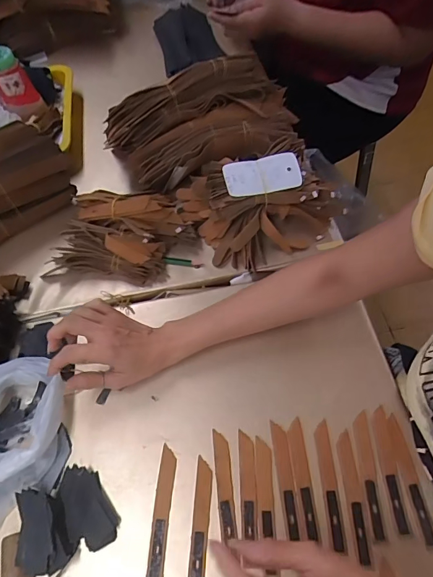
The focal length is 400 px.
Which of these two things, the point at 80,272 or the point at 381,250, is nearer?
the point at 381,250

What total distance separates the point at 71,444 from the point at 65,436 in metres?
0.012

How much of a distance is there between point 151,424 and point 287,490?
0.165 meters

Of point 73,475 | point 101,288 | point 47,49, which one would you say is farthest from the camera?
point 47,49

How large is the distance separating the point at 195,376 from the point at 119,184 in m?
0.362

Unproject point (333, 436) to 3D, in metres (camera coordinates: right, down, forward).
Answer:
(0.131, 0.165, 0.442)

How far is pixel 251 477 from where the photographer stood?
1.393 feet

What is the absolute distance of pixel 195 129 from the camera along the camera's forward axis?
61.6 cm

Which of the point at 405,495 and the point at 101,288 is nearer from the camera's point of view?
the point at 405,495

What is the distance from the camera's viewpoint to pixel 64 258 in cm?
54.6

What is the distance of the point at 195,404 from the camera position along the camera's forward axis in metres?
0.468

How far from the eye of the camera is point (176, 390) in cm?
47.5

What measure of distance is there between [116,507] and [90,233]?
13.37 inches

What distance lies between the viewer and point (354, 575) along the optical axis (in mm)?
275

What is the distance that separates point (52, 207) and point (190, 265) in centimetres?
23.0

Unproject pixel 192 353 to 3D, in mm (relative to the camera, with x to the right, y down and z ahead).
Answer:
(-28, 77, 473)

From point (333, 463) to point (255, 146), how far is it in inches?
18.03

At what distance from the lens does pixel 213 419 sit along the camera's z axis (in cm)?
45.9

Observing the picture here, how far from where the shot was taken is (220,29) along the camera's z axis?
2.562 ft

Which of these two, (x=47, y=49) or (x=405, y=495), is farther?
(x=47, y=49)

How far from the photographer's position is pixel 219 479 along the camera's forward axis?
0.427 metres

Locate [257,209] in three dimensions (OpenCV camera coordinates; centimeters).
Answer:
(5.6, -10.9, 54.7)

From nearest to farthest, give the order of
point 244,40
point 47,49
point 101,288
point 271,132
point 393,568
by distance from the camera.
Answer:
point 393,568 < point 101,288 < point 271,132 < point 244,40 < point 47,49
